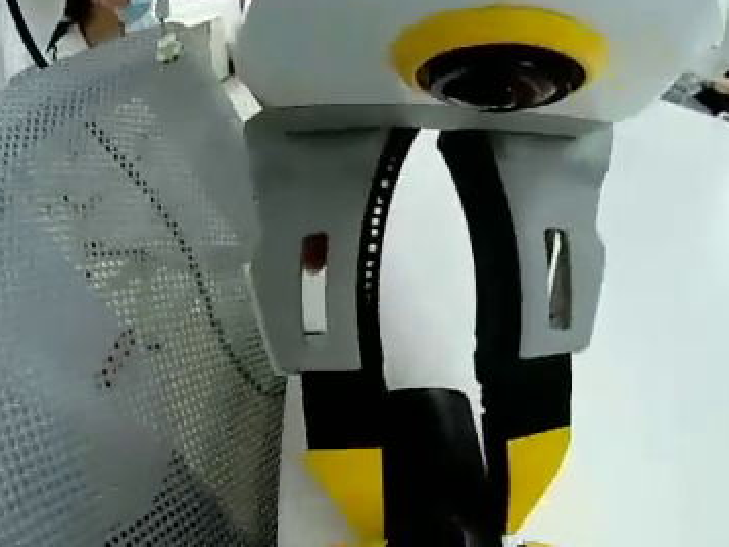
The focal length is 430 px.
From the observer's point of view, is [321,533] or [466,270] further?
[466,270]

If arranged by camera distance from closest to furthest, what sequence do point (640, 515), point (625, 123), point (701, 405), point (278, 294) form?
point (278, 294) → point (640, 515) → point (701, 405) → point (625, 123)

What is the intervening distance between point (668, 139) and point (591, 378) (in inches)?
19.48

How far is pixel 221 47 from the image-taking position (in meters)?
3.516

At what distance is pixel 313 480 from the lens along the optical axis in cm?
14.9

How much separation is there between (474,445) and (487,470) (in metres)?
0.010

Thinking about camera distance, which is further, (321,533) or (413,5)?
(321,533)

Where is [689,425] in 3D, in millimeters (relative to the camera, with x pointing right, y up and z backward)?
(151, -69, -151)

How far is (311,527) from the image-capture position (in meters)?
0.135

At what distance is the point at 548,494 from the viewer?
5.38 inches

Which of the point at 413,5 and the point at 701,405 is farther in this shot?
the point at 701,405

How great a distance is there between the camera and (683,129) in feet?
1.751

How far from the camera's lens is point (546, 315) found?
101 millimetres

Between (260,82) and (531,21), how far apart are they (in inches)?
1.64

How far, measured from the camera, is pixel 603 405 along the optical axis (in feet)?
0.544

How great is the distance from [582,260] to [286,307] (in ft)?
0.244

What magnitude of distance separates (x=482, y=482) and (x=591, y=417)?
7.2 centimetres

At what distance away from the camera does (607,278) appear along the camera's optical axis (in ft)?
0.770

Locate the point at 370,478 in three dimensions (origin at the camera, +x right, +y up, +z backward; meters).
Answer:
(0.000, -0.055, -0.108)

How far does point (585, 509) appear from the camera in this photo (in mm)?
130

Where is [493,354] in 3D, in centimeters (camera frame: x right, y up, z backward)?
(3.4, -2.1, -10.8)

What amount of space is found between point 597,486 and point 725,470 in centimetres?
7.2

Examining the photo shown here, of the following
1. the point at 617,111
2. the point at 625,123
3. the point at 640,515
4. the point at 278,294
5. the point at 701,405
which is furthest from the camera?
the point at 625,123
